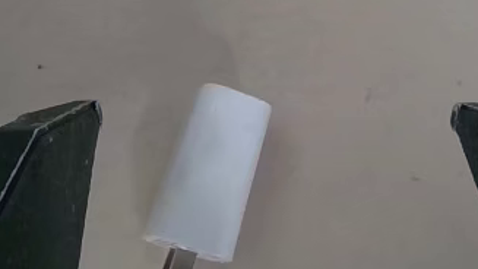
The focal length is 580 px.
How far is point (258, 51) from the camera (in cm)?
21.4
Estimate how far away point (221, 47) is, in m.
0.211
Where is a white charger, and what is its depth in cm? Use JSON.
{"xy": [196, 218], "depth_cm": 16.5}
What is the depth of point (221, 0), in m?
0.218
